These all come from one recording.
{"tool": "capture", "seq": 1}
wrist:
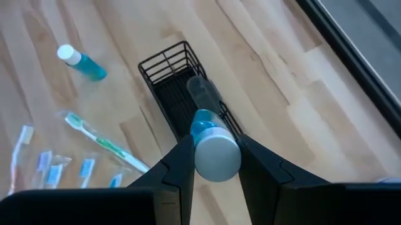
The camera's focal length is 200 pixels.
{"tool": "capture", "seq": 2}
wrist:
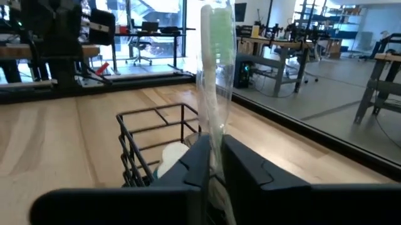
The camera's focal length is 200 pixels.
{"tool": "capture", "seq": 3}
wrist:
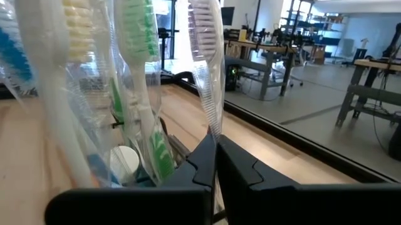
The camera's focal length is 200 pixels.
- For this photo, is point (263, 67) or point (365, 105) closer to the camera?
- Point (365, 105).
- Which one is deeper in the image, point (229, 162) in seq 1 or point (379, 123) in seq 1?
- Point (379, 123) in seq 1.
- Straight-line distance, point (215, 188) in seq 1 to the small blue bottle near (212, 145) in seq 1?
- 27.3 cm.
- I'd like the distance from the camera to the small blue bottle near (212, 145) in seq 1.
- 9.5 cm.
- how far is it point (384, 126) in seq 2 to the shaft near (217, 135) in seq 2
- 321.6 cm.
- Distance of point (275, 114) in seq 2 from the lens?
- 43.6 cm.
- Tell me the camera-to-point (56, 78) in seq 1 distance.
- 37.2 cm.
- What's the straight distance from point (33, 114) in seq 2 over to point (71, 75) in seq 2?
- 13.2 cm.
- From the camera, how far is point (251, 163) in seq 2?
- 7.1 cm.
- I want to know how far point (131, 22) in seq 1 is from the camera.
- 39.6 cm.
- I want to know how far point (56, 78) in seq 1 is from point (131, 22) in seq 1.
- 17.6 cm.
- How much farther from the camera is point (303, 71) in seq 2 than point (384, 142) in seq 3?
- 109.2 cm.
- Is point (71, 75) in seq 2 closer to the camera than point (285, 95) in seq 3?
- Yep.
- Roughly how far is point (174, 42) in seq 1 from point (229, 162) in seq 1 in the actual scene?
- 33.9 cm.
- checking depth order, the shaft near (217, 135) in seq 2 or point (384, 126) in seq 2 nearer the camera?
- The shaft near (217, 135) in seq 2.
